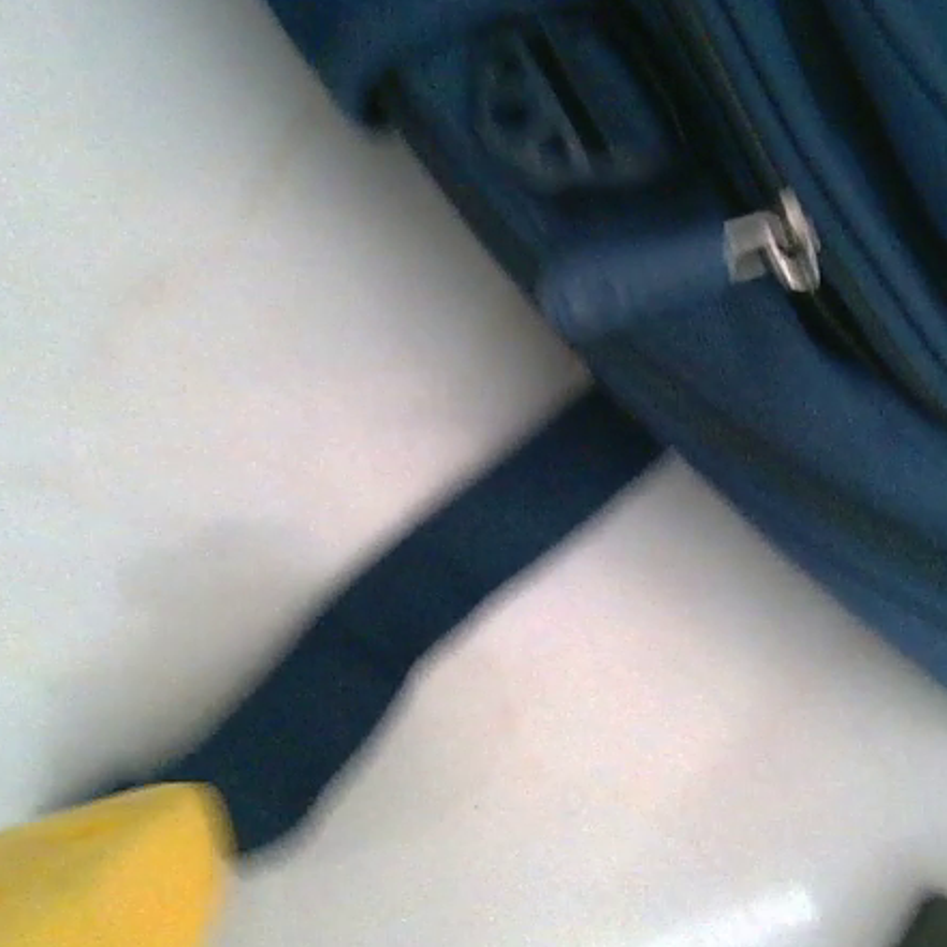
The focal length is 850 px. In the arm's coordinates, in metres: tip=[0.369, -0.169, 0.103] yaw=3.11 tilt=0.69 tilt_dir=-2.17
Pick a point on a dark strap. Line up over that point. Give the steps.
Dark strap: at (387, 630)
Going straight down, the gripper lands at: (436, 733)
Error right in the image ≈ -0.010 m
Error up in the image ≈ 0.021 m
Image right, in the arm's axes = (cos(yaw), sin(yaw)) = (cos(3.11), sin(3.11)) = (-1.000, 0.032)
Image up, in the arm's axes = (-sin(yaw), cos(yaw)) = (-0.032, -1.000)
Move = error right × image right + error up × image up = -0.010 × (-1.000, 0.032) + 0.021 × (-0.032, -1.000) = (0.009, -0.021) m
Target = tip + move = (0.369, -0.169) + (0.009, -0.021) = (0.378, -0.190) m
Length of the move = √(0.009² + (-0.021)²) = 0.023 m
Lined up before the move (within 0.02 m)? 0.023 ≥ 0.02, so no
